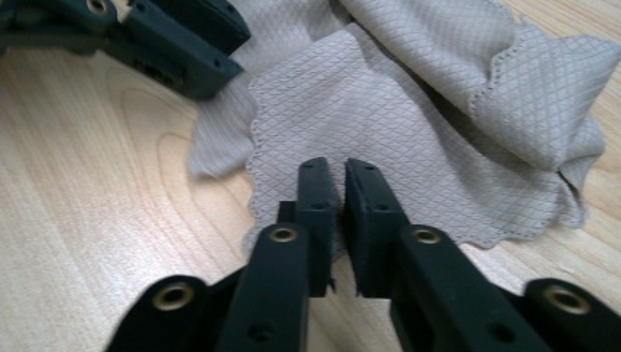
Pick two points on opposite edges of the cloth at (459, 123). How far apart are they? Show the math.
Real size ≈ 12.1 cm
Endpoints: (254, 123), (595, 123)
Apparent size = 595 - 254 = 341 px
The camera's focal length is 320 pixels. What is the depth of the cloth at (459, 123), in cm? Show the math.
Distance = focal length * real size / apparent size = 320 * 12.1 / 341 = 11.4 cm
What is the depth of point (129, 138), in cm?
12.4
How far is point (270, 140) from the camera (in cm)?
11.1
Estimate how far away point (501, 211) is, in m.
0.113
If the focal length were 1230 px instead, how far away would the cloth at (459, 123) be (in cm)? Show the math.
Distance = focal length * real size / apparent size = 1230 * 12.1 / 341 = 43.6 cm
